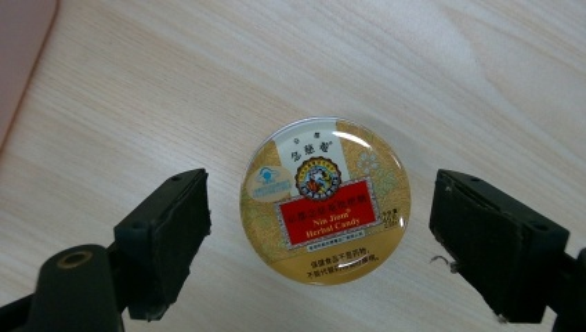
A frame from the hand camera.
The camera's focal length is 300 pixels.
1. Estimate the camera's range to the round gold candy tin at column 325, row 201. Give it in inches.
I'd say 4.7 in.
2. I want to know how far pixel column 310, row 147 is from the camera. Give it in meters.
Approximately 0.117 m.
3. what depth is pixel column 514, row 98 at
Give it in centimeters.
13.9 cm or so.
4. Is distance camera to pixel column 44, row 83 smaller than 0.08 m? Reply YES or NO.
NO
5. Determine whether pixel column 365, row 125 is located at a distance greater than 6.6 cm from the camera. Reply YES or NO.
YES
